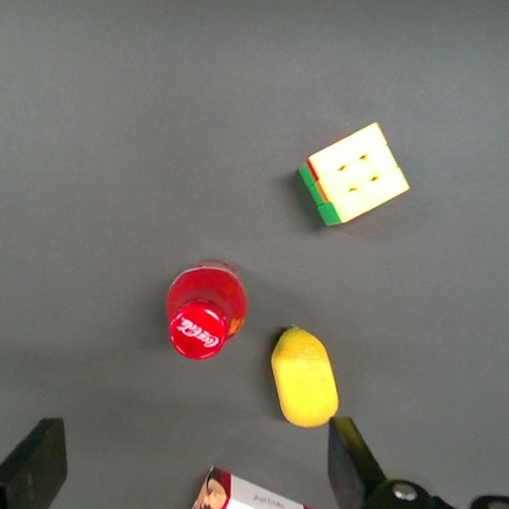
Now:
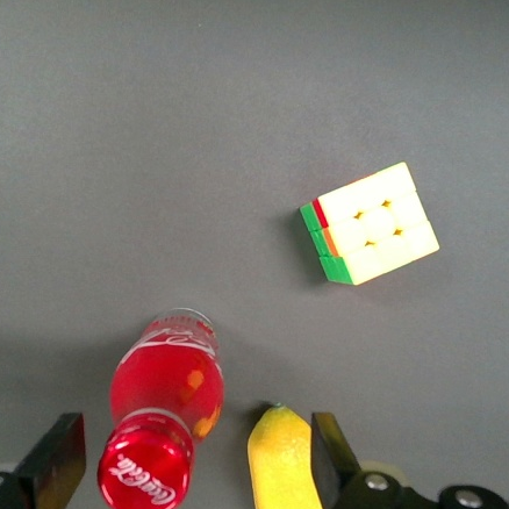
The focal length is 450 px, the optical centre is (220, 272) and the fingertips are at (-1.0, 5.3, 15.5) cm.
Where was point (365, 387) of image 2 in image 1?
[363, 310]
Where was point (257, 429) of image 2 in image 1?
[277, 346]
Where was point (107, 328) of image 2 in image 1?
[152, 277]
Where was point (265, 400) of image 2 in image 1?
[283, 326]
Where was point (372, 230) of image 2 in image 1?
[354, 179]
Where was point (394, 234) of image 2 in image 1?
[371, 180]
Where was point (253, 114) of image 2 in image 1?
[255, 97]
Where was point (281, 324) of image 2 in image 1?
[291, 264]
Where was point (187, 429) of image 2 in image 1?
[220, 310]
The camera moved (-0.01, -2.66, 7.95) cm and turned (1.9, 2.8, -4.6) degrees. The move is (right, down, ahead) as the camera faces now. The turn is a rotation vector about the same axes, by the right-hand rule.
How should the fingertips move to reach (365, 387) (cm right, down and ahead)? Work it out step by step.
In image 1: (363, 310)
Lens distortion: small
Corrected for the turn = (363, 310) rotated by (-1.9, -2.8, 4.6) degrees = (336, 335)
Shift in y = 335 - 387 = -52 px
Pixels from centre = 335 - 272 = 63 px
Depth = (focal length · move down - pixels from centre · move ahead) / shift = (450 · (-2.66) - 63 · 7.95) / (-52) = (-1197 - 500.85) / (-52) = -1697.85 / (-52) = 32.7 cm
Right of the camera = (x - centre x) · depth / focal length = (365 - 220) · 32.7 / 450 = 10.5 cm
Down from the camera = (y - centre y) · depth / focal length = (387 - 272) · 32.7 / 450 = 8.4 cm
From the fingertips = (right, down, depth) - fingertips = (10.5, 8.4, 32.7) - (-1.0, 5.3, 15.5) = (11.5, 3.1, 17.2) cm
Between the fingers? no
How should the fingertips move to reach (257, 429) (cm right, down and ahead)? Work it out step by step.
In image 1: (277, 346)
Lens distortion: small
Corrected for the turn = (277, 346) rotated by (-1.9, -2.8, 4.6) degrees = (248, 364)
Shift in y = 364 - 429 = -65 px
Pixels from centre = 364 - 272 = 92 px
Depth = (focal length · move down - pixels from centre · move ahead) / shift = (450 · (-2.66) - 92 · 7.95) / (-65) = (-1197 - 731.4) / (-65) = -1928.4 / (-65) = 29.7 cm
Right of the camera = (x - centre x) · depth / focal length = (257 - 220) · 29.7 / 450 = 2.4 cm
Down from the camera = (y - centre y) · depth / focal length = (429 - 272) · 29.7 / 450 = 10.4 cm
From the fingertips = (right, down, depth) - fingertips = (2.4, 10.4, 29.7) - (-1.0, 5.3, 15.5) = (3.4, 5.1, 14.2) cm
Between the fingers? no
